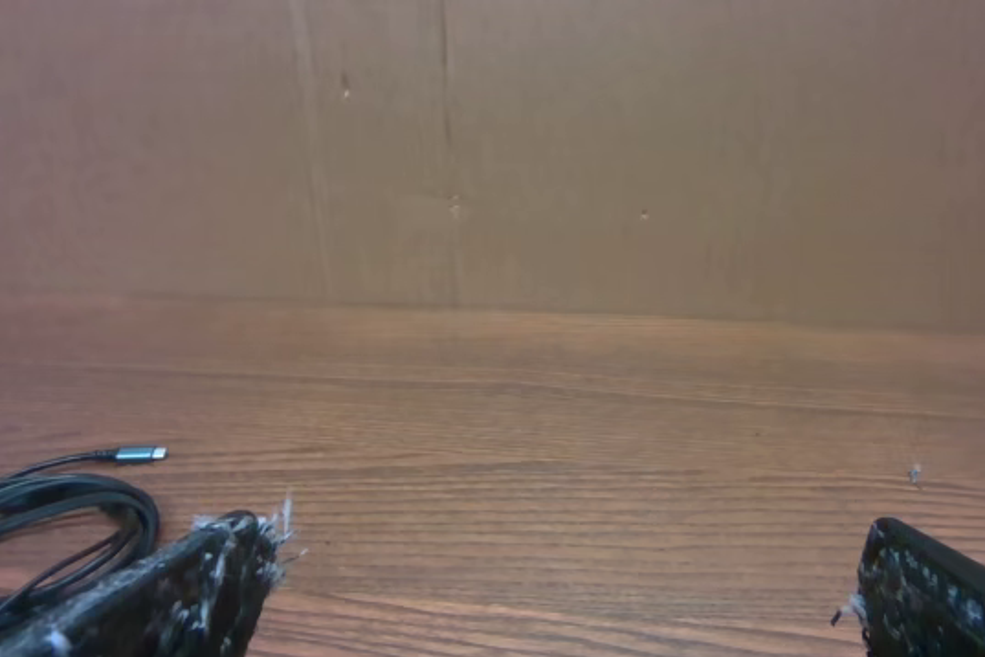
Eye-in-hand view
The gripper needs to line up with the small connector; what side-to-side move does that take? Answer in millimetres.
The sideways correction needed to align the end effector with the small connector is 306 millimetres to the left.
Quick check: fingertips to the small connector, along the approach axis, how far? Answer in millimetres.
Along the tool axis, the small connector sits beyond the tool tip by 256 millimetres.
